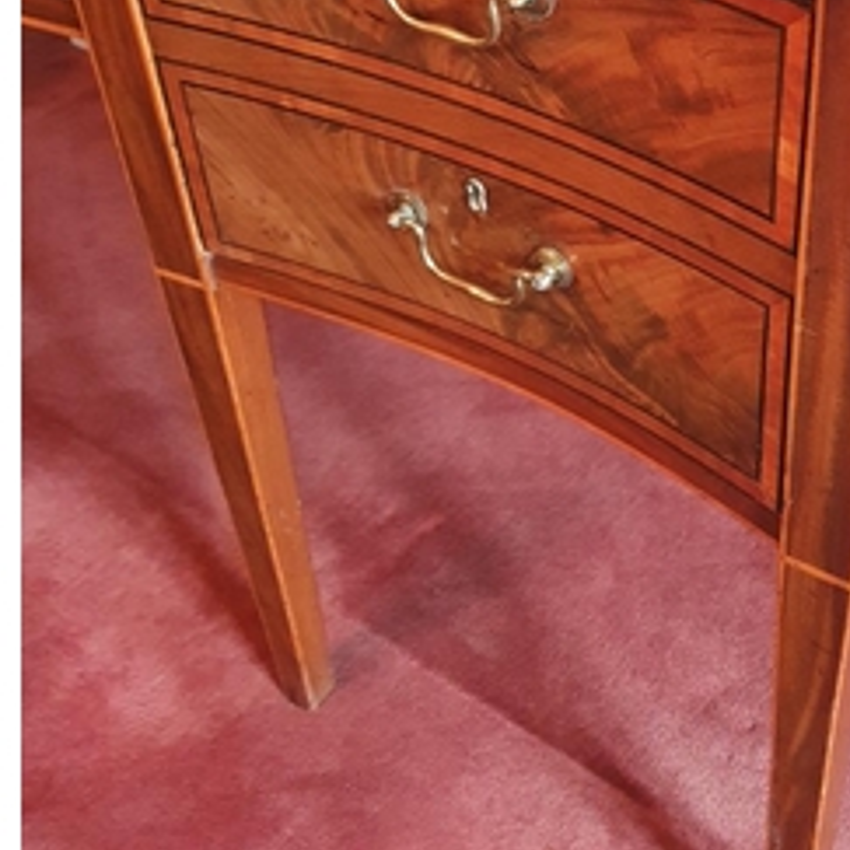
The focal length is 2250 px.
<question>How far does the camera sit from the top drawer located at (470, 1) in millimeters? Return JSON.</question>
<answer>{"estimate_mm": 1099}</answer>
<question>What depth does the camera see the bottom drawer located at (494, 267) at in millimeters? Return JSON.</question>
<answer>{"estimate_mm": 1195}</answer>
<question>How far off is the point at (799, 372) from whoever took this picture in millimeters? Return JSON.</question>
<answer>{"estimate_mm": 1068}</answer>
